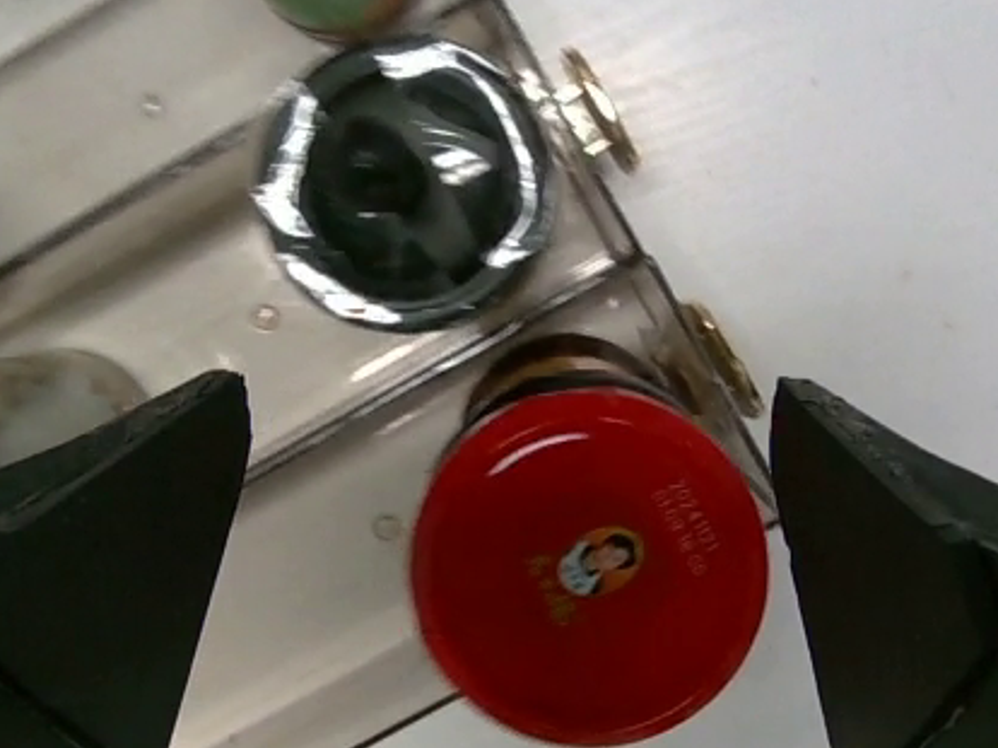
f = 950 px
A grasp on the red-lidded jar at (591, 570) requires a jaw opening of about 0.065 m.
